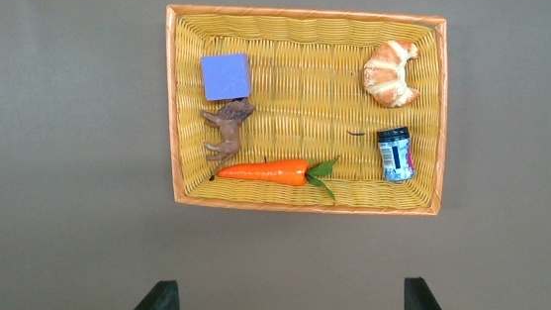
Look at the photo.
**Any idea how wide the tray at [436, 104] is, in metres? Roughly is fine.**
0.39 metres or so.

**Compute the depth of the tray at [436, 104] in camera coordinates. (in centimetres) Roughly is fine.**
It's 56 centimetres away.

